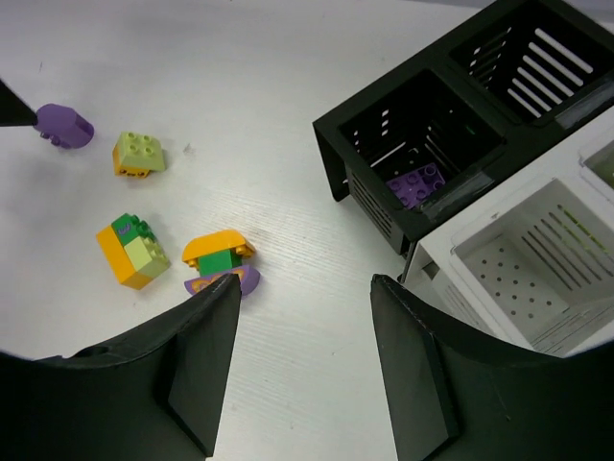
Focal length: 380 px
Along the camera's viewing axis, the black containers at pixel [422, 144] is 33.3 centimetres out.
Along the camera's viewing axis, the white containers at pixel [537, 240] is 27.1 centimetres out.
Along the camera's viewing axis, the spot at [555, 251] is 25.6 centimetres out.
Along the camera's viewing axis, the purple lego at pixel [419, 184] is 32.2 centimetres out.
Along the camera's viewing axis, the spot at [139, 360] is 6.6 centimetres out.
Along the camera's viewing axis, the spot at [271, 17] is 47.7 centimetres out.
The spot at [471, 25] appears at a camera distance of 26.0 centimetres.
